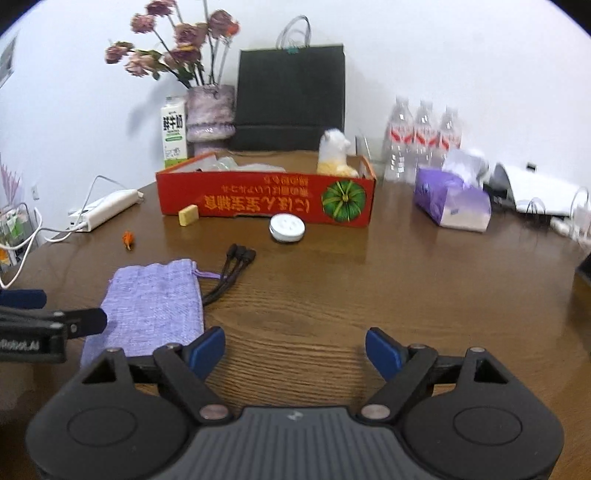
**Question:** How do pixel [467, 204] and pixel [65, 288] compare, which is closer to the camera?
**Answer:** pixel [65, 288]

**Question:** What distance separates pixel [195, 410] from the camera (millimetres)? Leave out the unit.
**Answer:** 55

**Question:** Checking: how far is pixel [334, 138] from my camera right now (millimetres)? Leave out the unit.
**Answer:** 449

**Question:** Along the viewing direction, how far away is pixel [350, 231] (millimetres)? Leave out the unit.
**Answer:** 348

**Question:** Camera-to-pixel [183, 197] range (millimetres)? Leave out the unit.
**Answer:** 376

